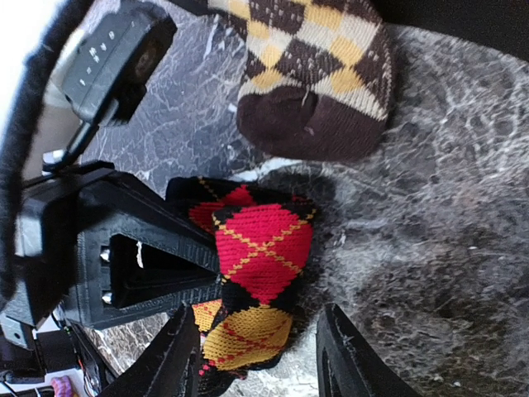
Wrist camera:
Query: Suppose someone nudged the marble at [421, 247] farther from the gripper. In the camera's view, would it shift left or right?
1) left 2) right
Result: 2)
Query: To drag the marble away from the sock at [261, 227], should I pull it rightward in the picture?
1) no 2) yes
Result: 2)
